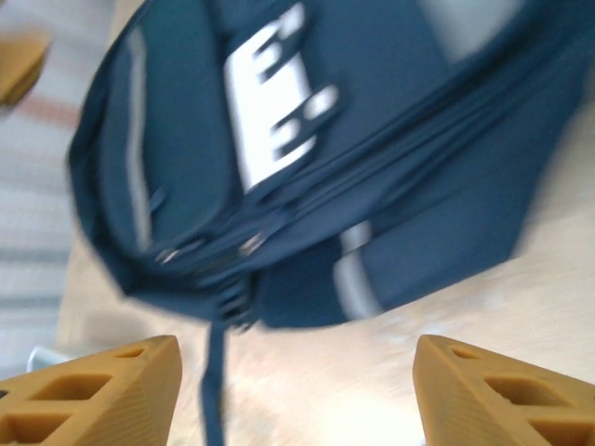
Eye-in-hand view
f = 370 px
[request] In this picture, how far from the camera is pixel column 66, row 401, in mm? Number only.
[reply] 62
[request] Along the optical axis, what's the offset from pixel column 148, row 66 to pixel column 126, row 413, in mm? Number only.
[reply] -271
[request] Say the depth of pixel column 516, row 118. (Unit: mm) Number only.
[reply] 162
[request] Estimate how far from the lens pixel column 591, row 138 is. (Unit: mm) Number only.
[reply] 172
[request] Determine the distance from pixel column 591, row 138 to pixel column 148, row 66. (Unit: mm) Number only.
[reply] 341
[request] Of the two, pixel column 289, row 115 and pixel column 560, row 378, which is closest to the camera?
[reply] pixel column 560, row 378
